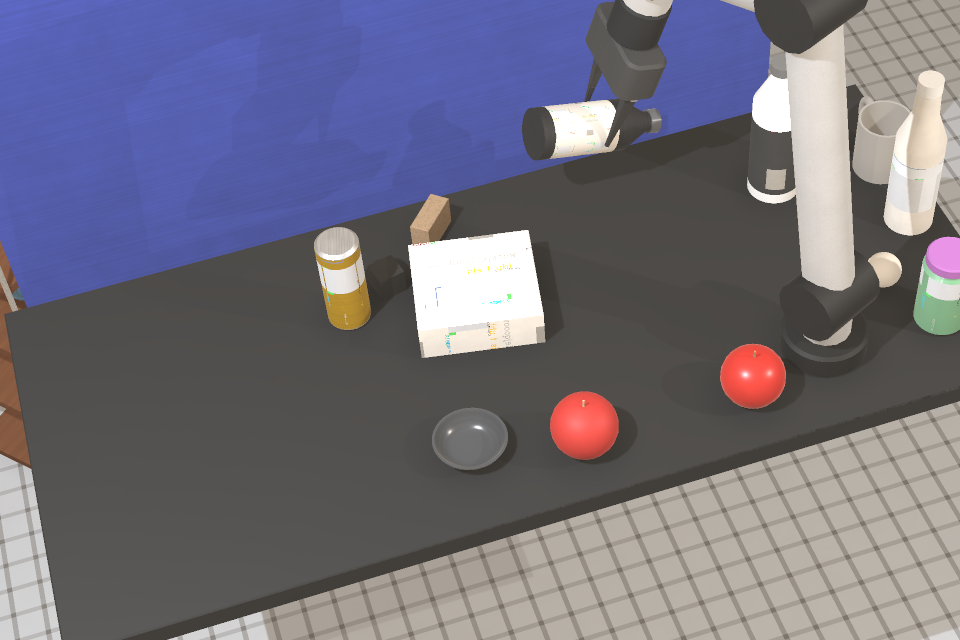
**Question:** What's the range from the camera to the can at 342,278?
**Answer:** approx. 207 cm

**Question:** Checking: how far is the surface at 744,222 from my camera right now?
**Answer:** approx. 221 cm

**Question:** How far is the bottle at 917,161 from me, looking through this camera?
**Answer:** approx. 208 cm

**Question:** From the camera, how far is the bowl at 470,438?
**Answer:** approx. 202 cm

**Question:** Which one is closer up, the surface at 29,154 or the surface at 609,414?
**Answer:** the surface at 609,414

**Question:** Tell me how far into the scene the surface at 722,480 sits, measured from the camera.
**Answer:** approx. 303 cm

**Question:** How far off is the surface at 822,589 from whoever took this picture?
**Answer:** approx. 287 cm

